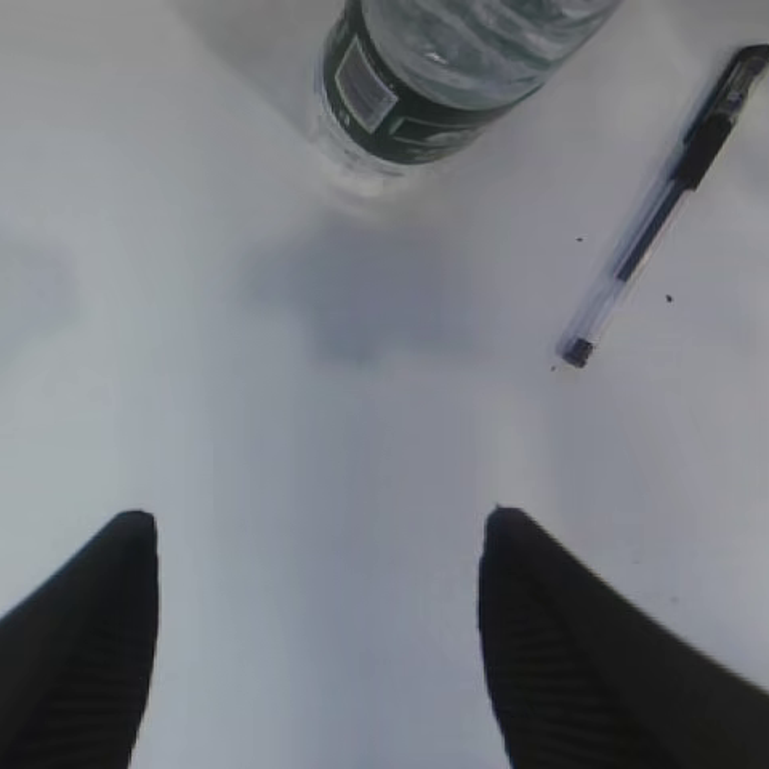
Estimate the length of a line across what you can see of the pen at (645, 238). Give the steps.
Physical size ≈ 15.0 cm
Endpoints: (570, 364), (761, 45)
Size in the image = √((761 − 570)² + (364 − 45)²) = 372 px
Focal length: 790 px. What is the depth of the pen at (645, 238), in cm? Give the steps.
Depth = focal length × physical size ÷ size in the image = 790 × 15.0 ÷ 372 = 31.9 cm
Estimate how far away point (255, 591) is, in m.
0.281
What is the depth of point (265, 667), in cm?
28.0
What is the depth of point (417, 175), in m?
0.296
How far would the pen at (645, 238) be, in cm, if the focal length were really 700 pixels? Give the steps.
Depth = focal length × physical size ÷ size in the image = 700 × 15.0 ÷ 372 = 28.2 cm
